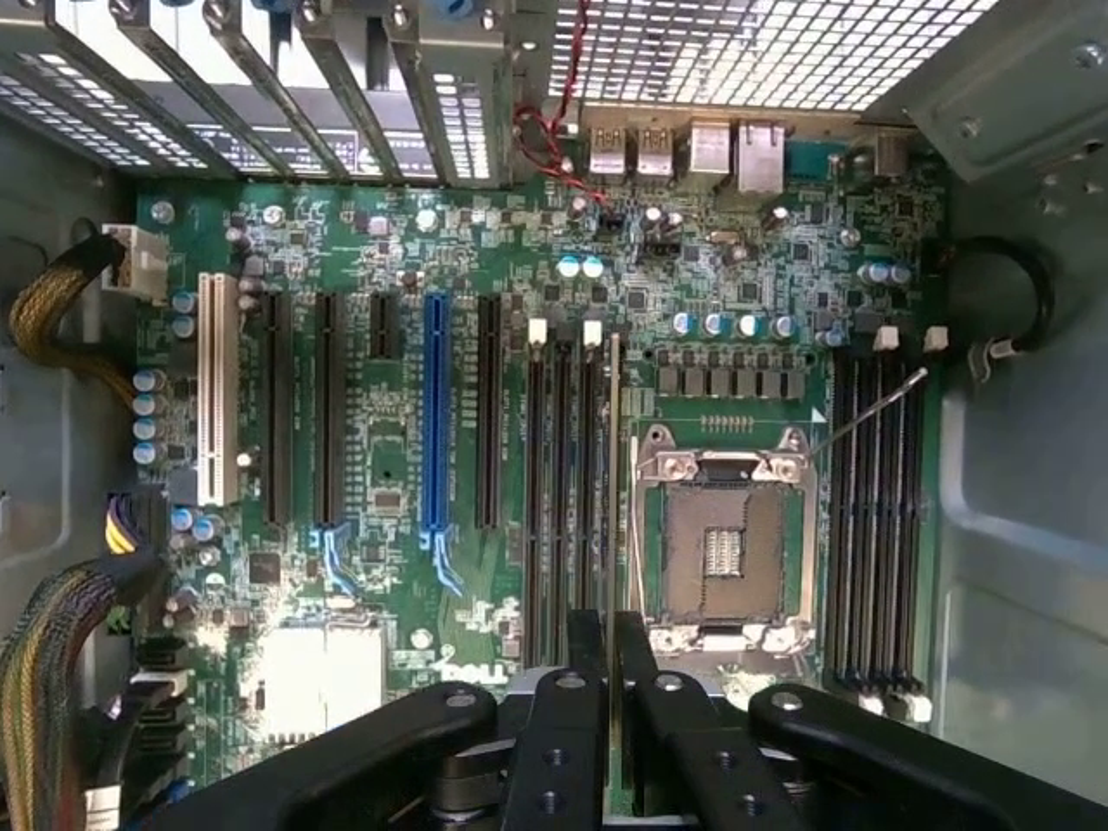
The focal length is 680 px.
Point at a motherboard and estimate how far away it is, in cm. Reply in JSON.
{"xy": [440, 419], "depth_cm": 26.1}
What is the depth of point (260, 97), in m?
0.190
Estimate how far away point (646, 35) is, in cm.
18.2
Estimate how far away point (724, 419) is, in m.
0.275
